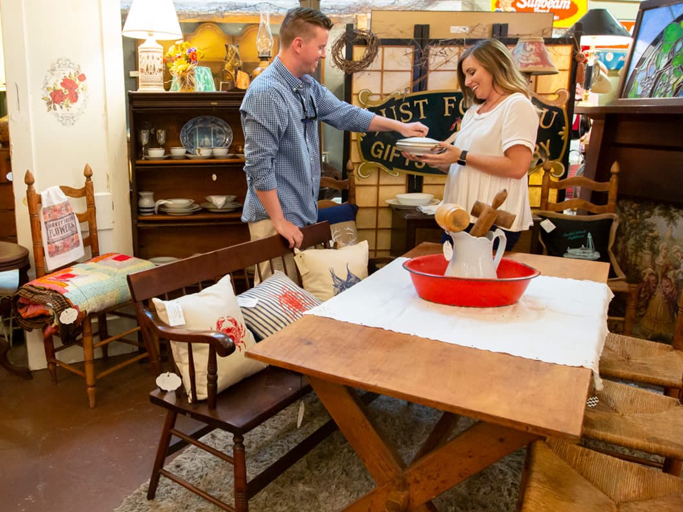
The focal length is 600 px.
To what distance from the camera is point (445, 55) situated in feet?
14.0

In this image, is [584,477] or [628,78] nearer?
[584,477]

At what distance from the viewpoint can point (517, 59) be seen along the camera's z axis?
3.94 metres

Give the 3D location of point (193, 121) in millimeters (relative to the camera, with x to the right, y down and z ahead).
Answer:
(-985, -891, 3834)

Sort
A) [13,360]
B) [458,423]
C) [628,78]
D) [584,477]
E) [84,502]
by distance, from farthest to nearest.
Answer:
[628,78], [13,360], [458,423], [84,502], [584,477]

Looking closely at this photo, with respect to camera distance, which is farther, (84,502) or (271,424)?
(271,424)

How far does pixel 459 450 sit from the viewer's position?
65.4 inches

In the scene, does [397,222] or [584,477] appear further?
[397,222]

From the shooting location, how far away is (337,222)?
3.38m

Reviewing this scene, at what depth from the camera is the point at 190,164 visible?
3696mm

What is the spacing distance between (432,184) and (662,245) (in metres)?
1.43

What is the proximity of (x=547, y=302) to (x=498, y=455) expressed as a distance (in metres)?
0.69

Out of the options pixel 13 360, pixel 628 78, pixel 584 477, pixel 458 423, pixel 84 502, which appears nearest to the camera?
pixel 584 477

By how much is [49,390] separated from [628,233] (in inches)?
136

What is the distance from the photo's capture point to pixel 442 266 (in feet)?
7.35

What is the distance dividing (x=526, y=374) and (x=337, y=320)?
0.55 meters

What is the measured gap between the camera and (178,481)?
80.3 inches

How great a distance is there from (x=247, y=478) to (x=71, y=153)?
209 centimetres

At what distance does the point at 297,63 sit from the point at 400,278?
1.08 metres

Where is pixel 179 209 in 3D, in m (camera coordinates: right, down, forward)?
(-1.03, -0.29, 3.68)

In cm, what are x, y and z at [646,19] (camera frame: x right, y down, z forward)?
(174, -139, 382)

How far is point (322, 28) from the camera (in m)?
2.64

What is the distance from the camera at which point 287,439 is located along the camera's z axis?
2598 mm
